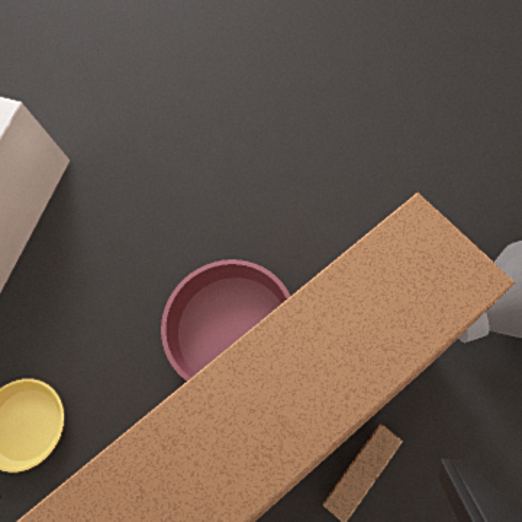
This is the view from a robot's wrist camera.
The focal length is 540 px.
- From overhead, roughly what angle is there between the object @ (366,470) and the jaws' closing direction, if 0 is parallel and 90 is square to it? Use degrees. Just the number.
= 49
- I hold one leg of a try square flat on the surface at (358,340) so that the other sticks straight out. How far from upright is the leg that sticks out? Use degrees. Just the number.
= 0
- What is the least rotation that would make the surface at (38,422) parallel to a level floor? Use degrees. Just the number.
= 0
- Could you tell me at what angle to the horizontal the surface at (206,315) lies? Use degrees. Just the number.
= 0
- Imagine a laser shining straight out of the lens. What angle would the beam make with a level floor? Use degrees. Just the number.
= 68
